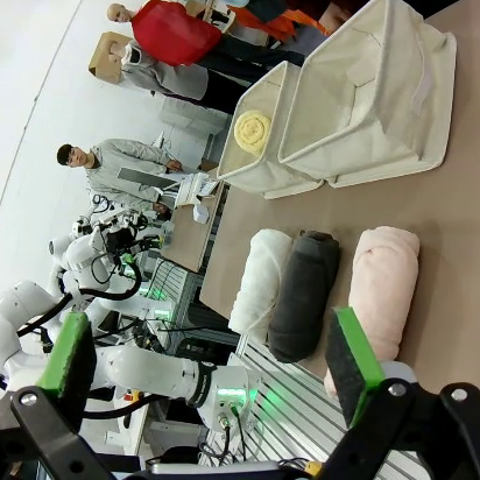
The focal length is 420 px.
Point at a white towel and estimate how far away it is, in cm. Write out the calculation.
Pixel: (255, 281)
Endpoints: (245, 335), (275, 230)
Span in pixels = sqrt((275 - 245)**2 + (335 - 230)**2) = 109 px
Real span ~ 20.8 cm
Depth = focal length * real span / span in pixels = 420 * 20.8 / 109 = 80.1 cm
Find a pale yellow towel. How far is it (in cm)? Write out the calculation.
Pixel: (252, 131)
Endpoints: (246, 151), (256, 110)
Span in pixels = sqrt((256 - 246)**2 + (151 - 110)**2) = 42 px
Real span ~ 8.0 cm
Depth = focal length * real span / span in pixels = 420 * 8.0 / 42 = 80.0 cm
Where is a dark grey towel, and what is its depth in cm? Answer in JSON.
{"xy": [302, 291], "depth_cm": 62.8}
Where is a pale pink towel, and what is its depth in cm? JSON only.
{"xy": [375, 298], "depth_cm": 45.5}
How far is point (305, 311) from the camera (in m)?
0.622
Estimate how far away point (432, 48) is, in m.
0.526
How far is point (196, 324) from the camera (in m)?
2.097
